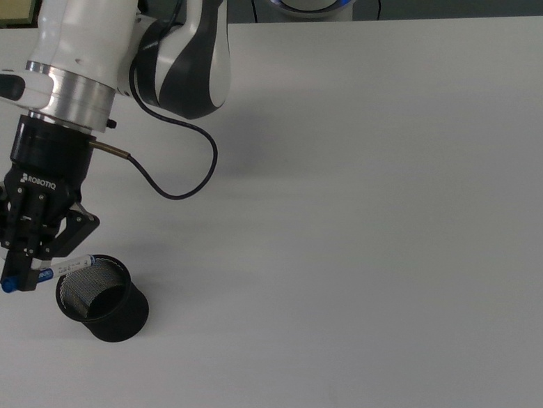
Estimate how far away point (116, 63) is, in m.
0.651
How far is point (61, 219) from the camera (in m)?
0.652
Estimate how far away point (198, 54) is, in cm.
68.8
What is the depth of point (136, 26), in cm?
69.6
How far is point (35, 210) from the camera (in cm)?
63.7
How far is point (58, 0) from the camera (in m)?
0.608
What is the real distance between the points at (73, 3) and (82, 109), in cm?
10.1
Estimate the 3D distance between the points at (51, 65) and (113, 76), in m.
0.060
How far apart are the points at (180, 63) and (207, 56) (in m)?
0.030
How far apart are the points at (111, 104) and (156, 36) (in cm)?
9.8
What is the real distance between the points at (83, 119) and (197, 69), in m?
0.135
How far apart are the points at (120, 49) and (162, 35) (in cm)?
6.3
